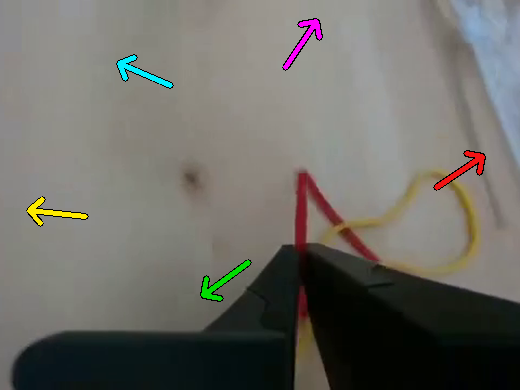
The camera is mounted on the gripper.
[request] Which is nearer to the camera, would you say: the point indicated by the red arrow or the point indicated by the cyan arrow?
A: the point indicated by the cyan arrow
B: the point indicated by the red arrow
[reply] A: the point indicated by the cyan arrow
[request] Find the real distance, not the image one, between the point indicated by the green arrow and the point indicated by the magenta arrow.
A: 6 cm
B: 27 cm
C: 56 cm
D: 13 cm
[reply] D: 13 cm
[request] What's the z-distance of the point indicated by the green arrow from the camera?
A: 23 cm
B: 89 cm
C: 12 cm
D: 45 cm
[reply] C: 12 cm
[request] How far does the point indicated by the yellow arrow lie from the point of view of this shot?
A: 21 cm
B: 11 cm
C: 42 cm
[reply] B: 11 cm
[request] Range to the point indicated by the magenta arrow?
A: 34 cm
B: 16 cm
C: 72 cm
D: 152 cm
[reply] B: 16 cm
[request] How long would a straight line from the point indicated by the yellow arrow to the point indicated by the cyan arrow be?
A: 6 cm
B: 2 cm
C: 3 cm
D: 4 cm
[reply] A: 6 cm
